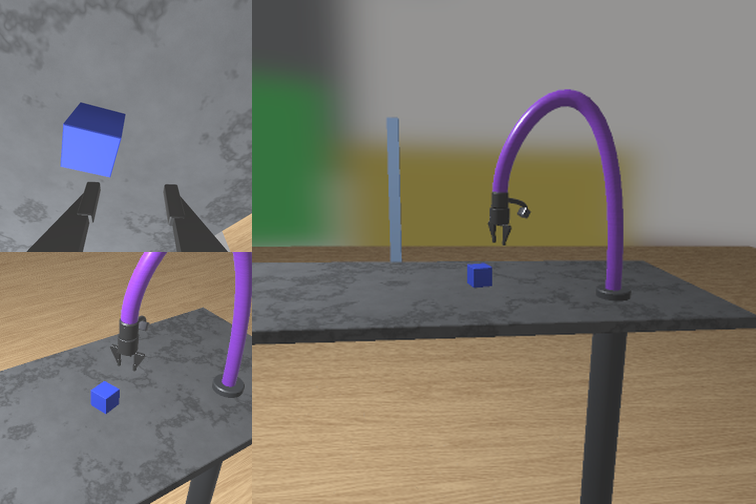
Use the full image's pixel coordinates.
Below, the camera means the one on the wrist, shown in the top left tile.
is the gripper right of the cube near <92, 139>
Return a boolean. true
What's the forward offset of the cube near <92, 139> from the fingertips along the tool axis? 2.6 in
